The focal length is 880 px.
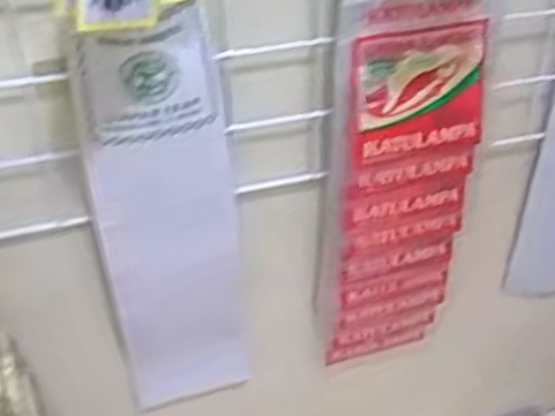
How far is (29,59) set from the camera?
1.748ft

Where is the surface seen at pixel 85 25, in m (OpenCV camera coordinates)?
(-0.092, -0.090, 0.448)

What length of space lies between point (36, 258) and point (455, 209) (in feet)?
1.01

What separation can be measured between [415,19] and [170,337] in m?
0.30

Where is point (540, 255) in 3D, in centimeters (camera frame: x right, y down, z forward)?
(24.5, 4.4, 79.7)

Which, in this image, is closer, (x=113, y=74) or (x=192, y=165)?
(x=113, y=74)

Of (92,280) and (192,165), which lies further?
(92,280)

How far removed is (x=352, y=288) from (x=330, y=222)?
0.07 metres

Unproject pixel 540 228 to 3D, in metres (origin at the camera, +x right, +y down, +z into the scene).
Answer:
(0.237, 0.019, 0.772)

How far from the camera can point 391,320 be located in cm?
76.6

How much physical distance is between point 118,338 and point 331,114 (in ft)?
0.83

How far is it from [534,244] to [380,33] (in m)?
0.31

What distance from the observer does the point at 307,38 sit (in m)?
0.57

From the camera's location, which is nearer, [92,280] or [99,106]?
[99,106]

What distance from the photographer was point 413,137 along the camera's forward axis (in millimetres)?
613

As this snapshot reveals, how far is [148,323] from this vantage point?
66.9 cm

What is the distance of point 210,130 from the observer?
58.6cm

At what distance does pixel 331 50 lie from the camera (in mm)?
575

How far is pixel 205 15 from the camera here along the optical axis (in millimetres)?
540

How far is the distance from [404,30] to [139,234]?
224 mm

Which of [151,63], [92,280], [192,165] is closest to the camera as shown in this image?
[151,63]

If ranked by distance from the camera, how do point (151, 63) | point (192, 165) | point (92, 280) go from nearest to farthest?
1. point (151, 63)
2. point (192, 165)
3. point (92, 280)

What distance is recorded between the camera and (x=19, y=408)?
0.63 meters
